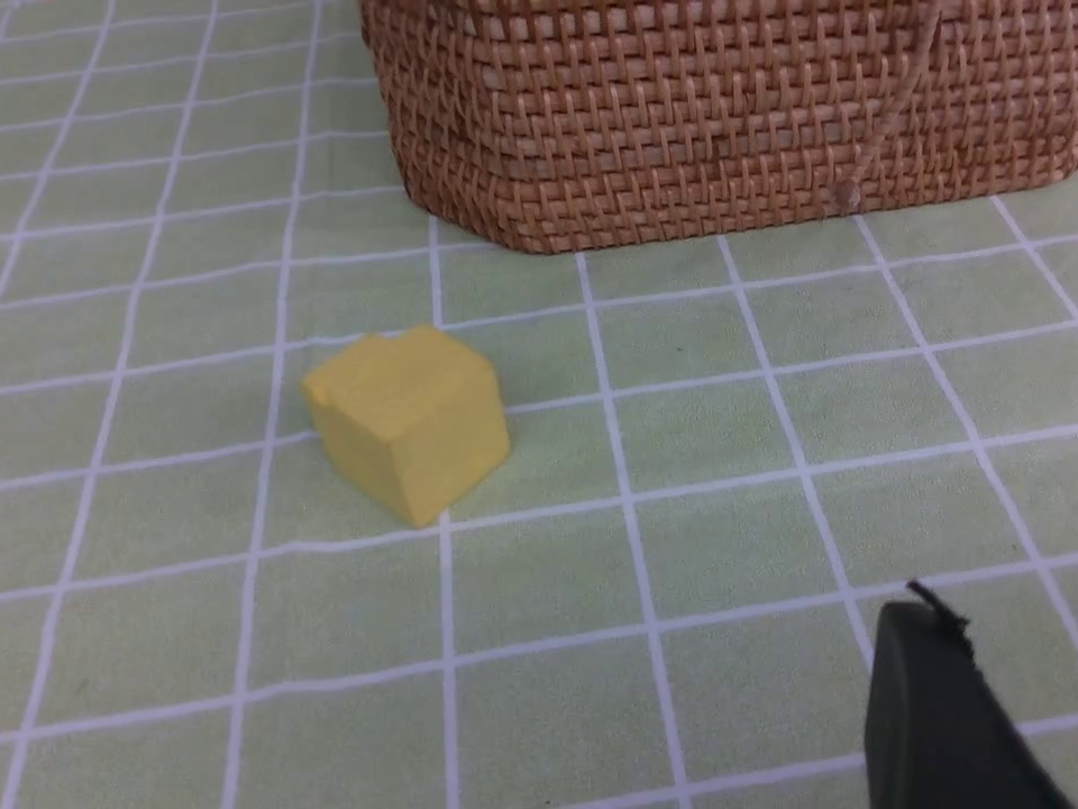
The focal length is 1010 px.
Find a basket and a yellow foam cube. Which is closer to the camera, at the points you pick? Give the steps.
Basket: at (603, 125), depth ≈ 30.8 cm
Yellow foam cube: at (403, 394), depth ≈ 24.7 cm
Compare the depths: 24.7 < 30.8
Closer to the camera: yellow foam cube
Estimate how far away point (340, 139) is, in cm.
39.2
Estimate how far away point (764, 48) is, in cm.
30.0
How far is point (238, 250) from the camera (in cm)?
34.7
